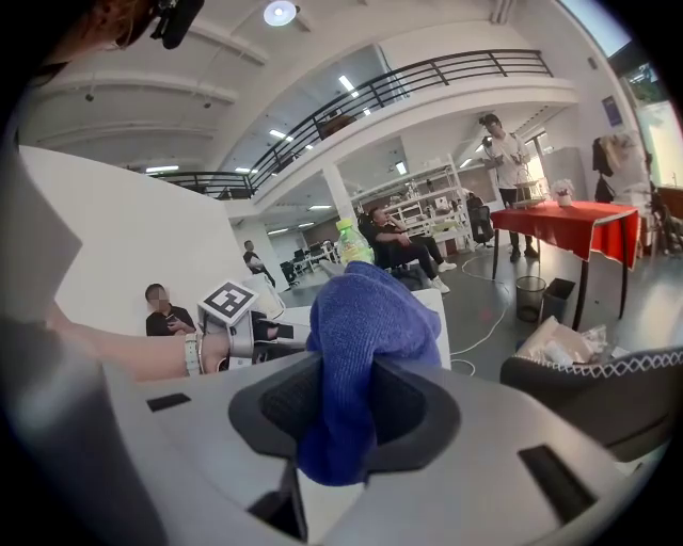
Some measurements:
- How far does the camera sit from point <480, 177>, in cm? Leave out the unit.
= 457.1
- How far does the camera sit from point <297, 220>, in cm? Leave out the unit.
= 639.5
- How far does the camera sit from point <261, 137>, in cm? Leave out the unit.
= 432.7
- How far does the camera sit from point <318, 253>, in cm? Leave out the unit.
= 694.4
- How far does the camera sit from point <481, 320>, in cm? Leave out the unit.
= 103.9
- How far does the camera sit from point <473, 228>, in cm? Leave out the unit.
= 243.6
